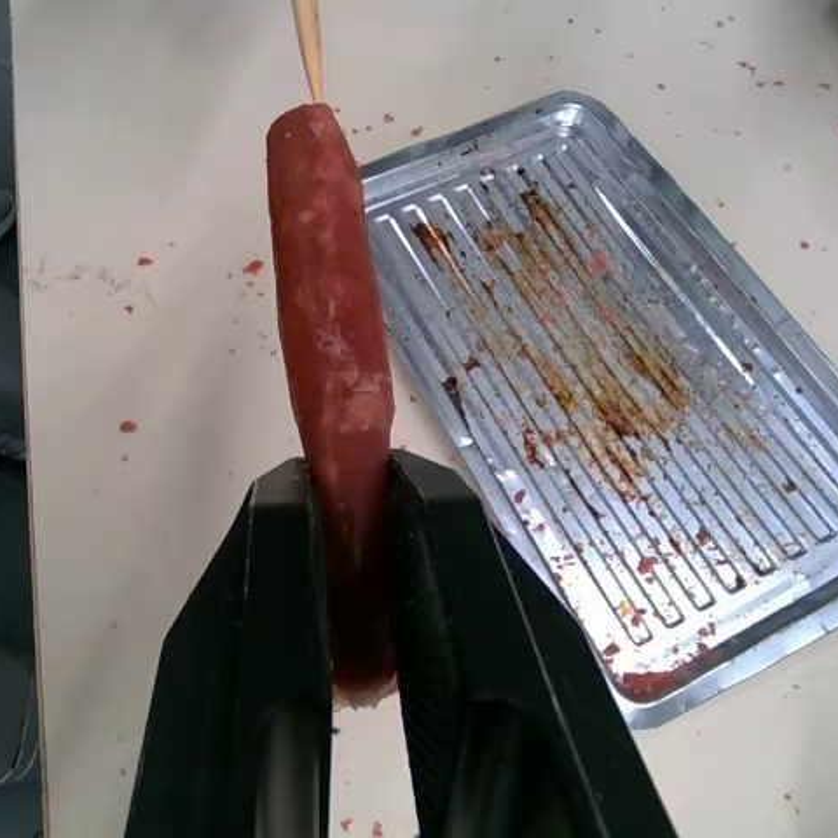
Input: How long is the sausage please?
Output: 8.7 centimetres
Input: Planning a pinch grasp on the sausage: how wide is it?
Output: 1.3 centimetres
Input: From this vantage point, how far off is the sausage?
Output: 9.3 centimetres
